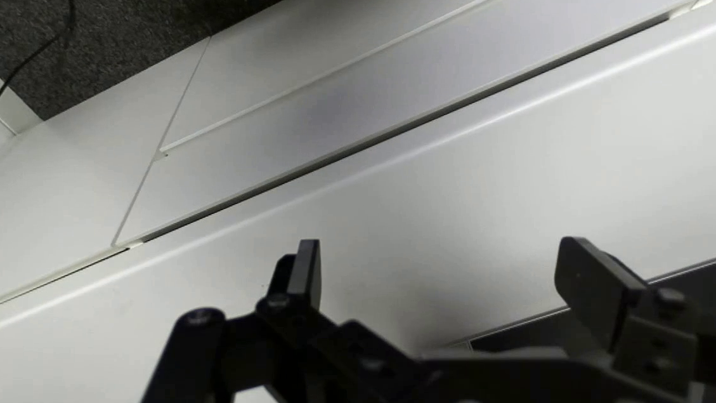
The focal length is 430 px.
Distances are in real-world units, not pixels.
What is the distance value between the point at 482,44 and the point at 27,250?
590 millimetres

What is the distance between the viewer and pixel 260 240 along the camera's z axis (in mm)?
398

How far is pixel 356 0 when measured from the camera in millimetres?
776

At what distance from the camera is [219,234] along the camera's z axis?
0.390 m

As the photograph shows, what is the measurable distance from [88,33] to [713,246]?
1.339m

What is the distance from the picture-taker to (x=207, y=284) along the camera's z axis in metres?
0.426

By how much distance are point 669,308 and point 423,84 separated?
1.168 feet

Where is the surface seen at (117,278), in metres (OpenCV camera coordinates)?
(-0.229, 0.073, 0.409)

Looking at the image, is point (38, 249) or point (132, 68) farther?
point (132, 68)

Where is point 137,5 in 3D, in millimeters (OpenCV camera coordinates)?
(-551, -492, 1079)

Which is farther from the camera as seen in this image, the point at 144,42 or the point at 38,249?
the point at 144,42

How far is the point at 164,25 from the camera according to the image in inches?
43.77

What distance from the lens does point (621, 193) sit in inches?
16.15

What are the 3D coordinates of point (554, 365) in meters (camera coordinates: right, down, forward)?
(0.039, 0.032, 0.086)

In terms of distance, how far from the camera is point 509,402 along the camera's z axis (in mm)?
78

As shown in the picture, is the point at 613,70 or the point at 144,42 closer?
the point at 613,70

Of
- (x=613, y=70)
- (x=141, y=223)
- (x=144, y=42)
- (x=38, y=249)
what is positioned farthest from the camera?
(x=144, y=42)

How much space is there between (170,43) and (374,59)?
83.1cm

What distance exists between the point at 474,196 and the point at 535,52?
14.2 centimetres

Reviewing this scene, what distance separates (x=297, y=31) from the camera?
2.568ft

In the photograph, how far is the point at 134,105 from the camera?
2.869ft

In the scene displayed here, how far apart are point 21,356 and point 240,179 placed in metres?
0.308

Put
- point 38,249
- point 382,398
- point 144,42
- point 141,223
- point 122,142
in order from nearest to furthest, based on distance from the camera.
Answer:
point 382,398 → point 141,223 → point 38,249 → point 122,142 → point 144,42
